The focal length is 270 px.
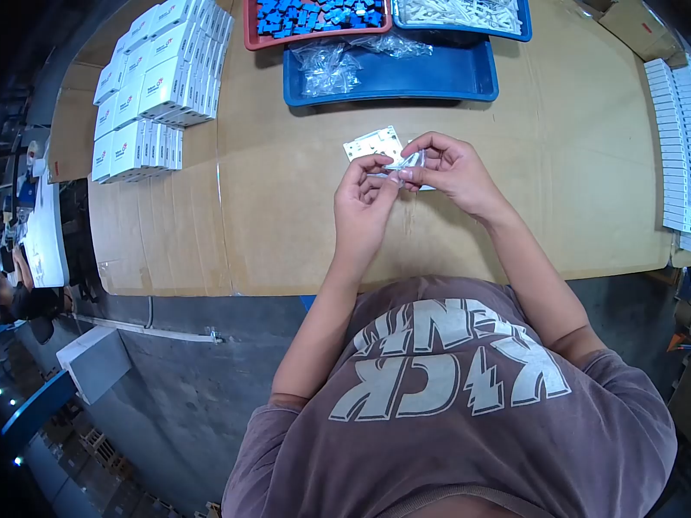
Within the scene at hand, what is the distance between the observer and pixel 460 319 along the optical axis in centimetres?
28.8

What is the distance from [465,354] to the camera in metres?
0.245

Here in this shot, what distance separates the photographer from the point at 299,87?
38.6 centimetres

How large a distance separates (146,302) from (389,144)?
1892mm

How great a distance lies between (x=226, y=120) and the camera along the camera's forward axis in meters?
0.437

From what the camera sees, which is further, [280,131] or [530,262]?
[280,131]

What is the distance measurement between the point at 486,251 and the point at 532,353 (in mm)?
246

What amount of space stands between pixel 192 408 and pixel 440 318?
2.262 meters

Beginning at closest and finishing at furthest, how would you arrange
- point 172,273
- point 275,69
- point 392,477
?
point 392,477, point 275,69, point 172,273

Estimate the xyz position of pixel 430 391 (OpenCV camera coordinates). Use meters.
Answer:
(0.078, 0.126, 0.220)

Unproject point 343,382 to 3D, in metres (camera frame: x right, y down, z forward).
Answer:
(-0.004, 0.131, 0.263)

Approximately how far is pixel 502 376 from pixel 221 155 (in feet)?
1.837

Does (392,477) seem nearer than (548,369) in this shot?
Yes

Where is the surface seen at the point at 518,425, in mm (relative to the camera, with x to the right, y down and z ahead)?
(138, 138, 152)

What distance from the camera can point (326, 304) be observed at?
0.351 m

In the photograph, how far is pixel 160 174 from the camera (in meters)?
0.474

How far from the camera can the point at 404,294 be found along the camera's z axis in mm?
370

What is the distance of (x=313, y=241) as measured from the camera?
1.536ft

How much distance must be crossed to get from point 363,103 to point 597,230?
1.812 feet

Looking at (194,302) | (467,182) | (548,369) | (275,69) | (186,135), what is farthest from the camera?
(194,302)

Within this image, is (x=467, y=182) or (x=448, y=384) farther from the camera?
(x=467, y=182)

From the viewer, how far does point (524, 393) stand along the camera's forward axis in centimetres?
17.6

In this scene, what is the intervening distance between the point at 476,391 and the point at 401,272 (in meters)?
0.272
